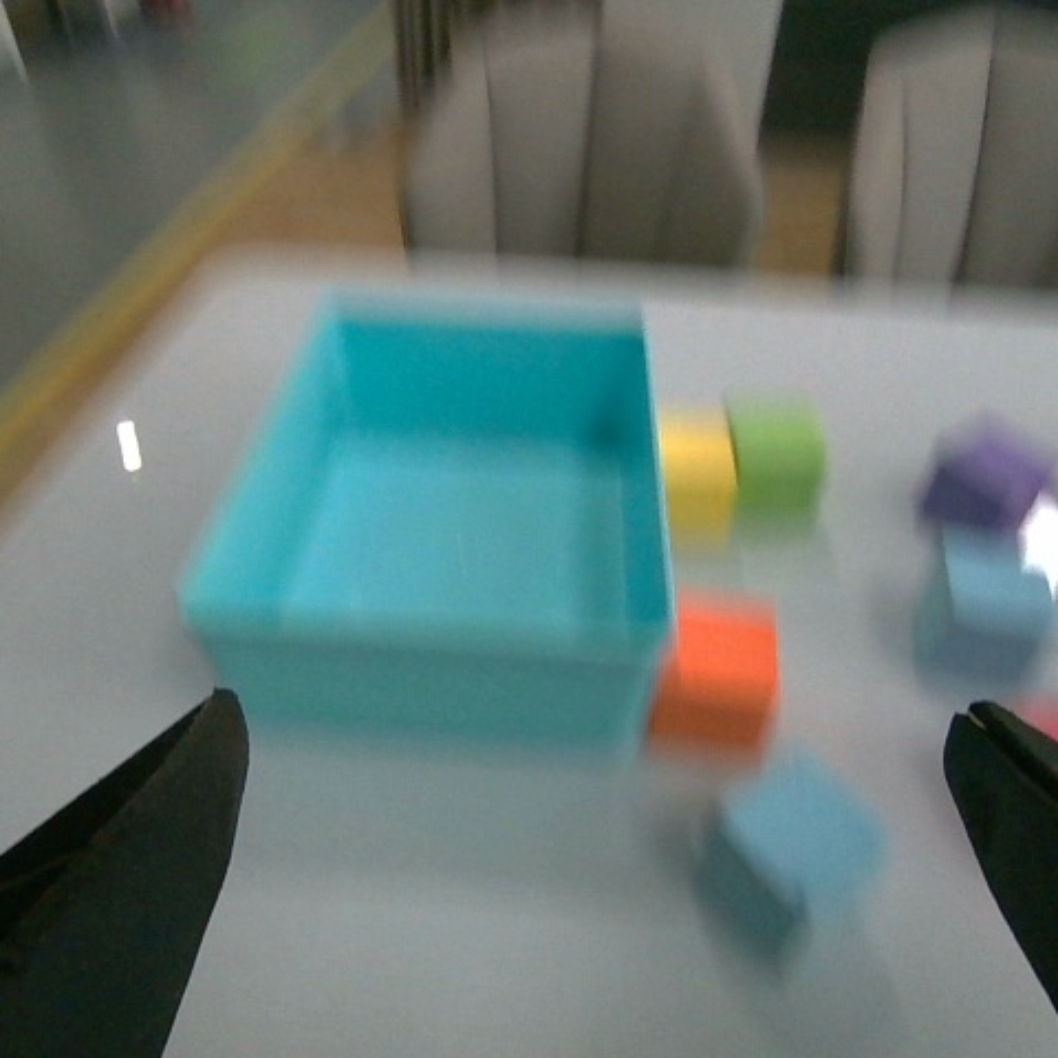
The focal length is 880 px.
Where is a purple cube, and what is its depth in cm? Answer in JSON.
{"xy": [992, 472], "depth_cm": 56.5}
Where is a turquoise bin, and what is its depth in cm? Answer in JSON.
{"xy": [430, 556], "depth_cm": 57.2}
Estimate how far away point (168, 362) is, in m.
0.757
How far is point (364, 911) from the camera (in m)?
0.404
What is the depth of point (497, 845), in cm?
42.8
